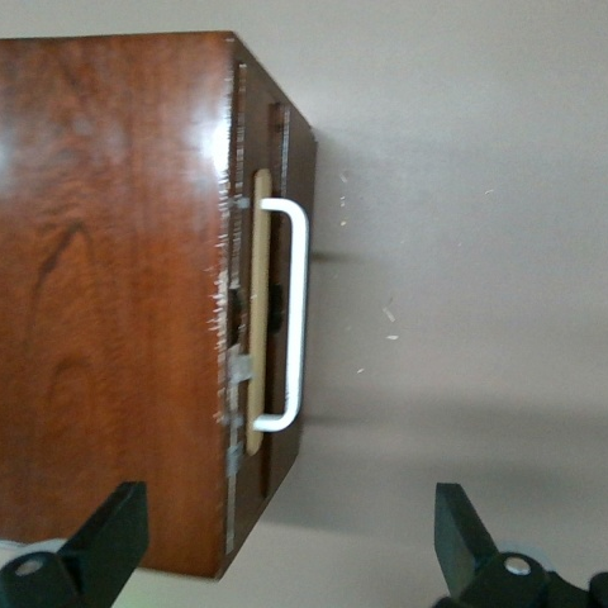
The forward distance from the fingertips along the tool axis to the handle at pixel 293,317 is 18 centimeters.
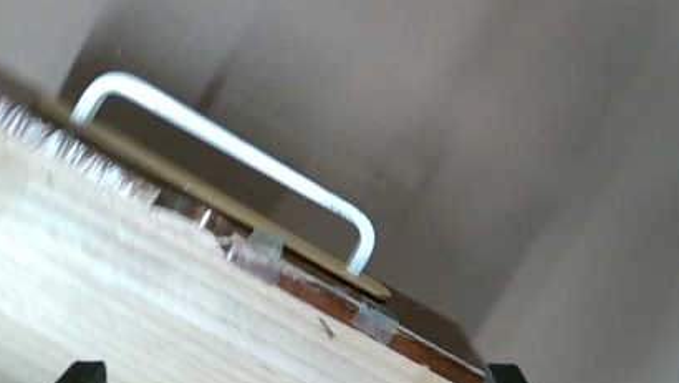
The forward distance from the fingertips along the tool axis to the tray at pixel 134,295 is 19 centimeters.
